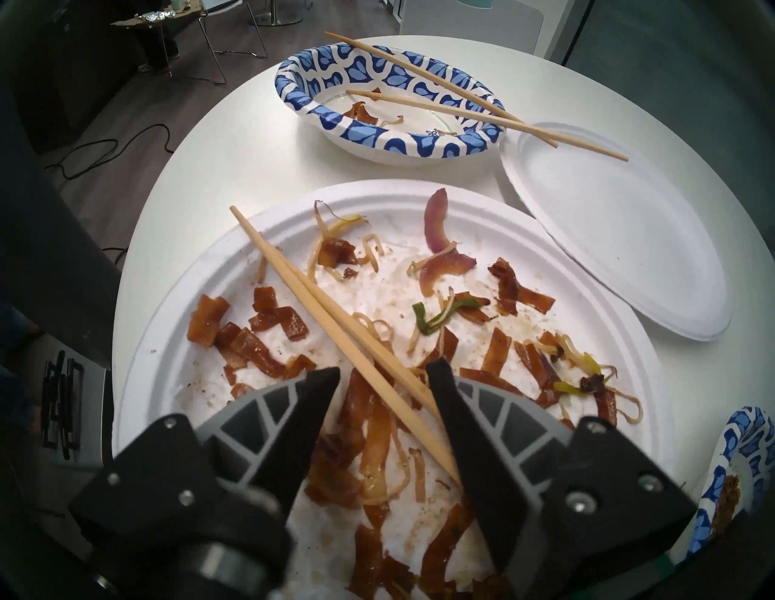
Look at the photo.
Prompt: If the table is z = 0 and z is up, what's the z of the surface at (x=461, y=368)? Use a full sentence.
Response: Relative to the table, the height of the surface at (x=461, y=368) is 0.000m.

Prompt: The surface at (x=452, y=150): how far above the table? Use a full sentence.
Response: Measured up from the table, the surface at (x=452, y=150) is at 0.040m.

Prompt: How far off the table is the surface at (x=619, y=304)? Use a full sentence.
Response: Relative to the table, the height of the surface at (x=619, y=304) is 0.017m.

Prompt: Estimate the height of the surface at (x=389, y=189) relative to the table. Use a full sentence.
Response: Measured up from the table, the surface at (x=389, y=189) is at 0.023m.

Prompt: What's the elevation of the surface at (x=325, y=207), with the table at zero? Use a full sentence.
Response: The surface at (x=325, y=207) is 0.019m above the table.

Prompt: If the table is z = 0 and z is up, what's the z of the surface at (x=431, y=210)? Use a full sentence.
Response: Measured up from the table, the surface at (x=431, y=210) is at 0.018m.

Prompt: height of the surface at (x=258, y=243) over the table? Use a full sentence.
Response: Relative to the table, the height of the surface at (x=258, y=243) is 0.016m.

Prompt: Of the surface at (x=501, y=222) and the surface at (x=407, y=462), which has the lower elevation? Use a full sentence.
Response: The one that's lower is the surface at (x=407, y=462).

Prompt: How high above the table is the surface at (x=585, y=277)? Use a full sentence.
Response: Measured up from the table, the surface at (x=585, y=277) is at 0.019m.

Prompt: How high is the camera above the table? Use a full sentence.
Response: The camera is 0.137m above the table.

